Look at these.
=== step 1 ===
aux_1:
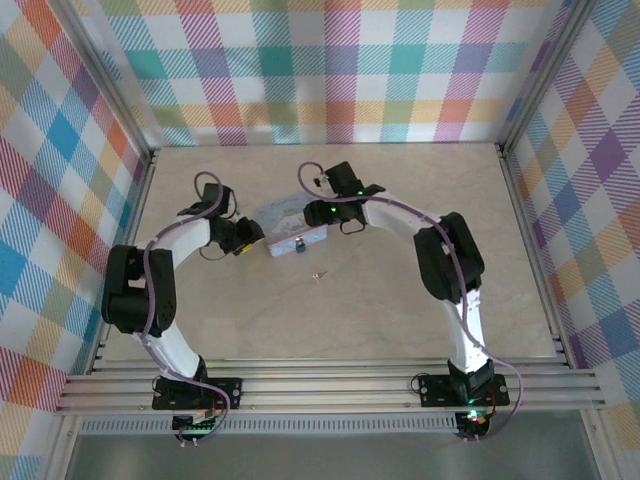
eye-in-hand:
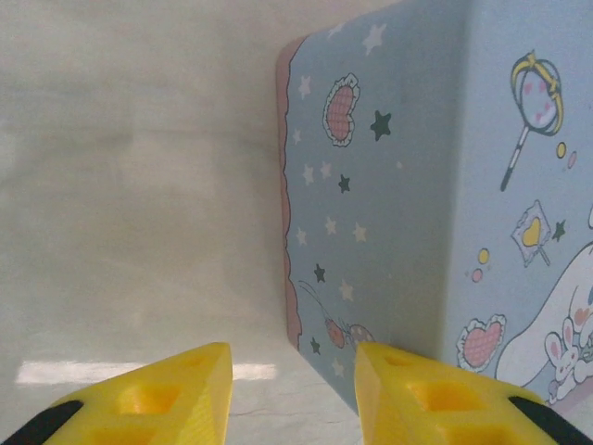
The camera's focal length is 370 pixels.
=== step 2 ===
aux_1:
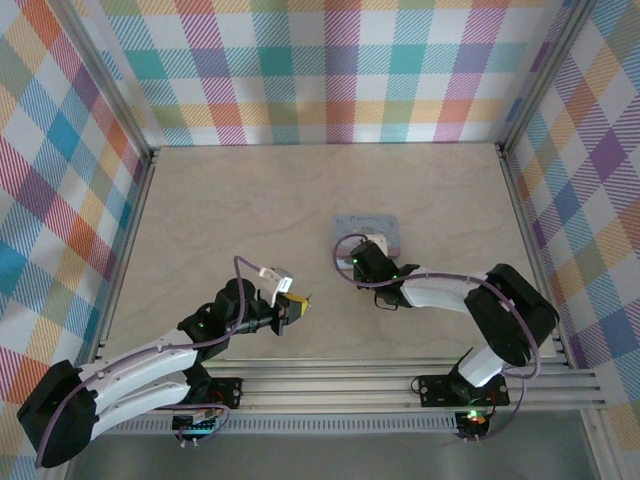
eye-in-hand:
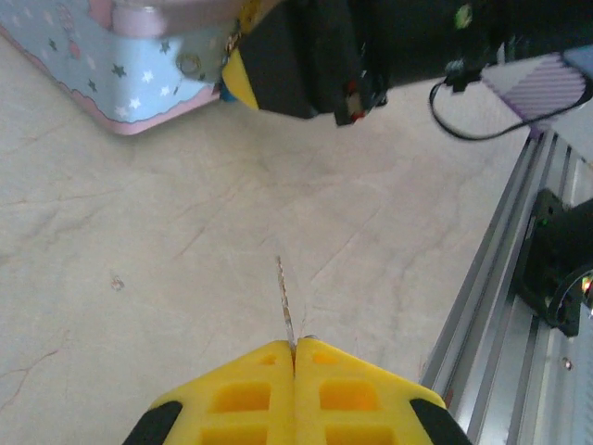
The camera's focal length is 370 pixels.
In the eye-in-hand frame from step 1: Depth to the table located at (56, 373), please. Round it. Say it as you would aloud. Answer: eleven centimetres
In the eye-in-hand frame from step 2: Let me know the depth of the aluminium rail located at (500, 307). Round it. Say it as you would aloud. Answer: thirty centimetres
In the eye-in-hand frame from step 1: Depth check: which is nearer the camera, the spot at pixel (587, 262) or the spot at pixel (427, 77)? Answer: the spot at pixel (427, 77)
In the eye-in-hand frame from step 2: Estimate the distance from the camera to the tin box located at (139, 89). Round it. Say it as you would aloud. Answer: nineteen centimetres
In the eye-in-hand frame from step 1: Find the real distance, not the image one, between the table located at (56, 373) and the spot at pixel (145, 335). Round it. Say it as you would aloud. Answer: three centimetres
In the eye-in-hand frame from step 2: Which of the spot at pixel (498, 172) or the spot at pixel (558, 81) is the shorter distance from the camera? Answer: the spot at pixel (498, 172)
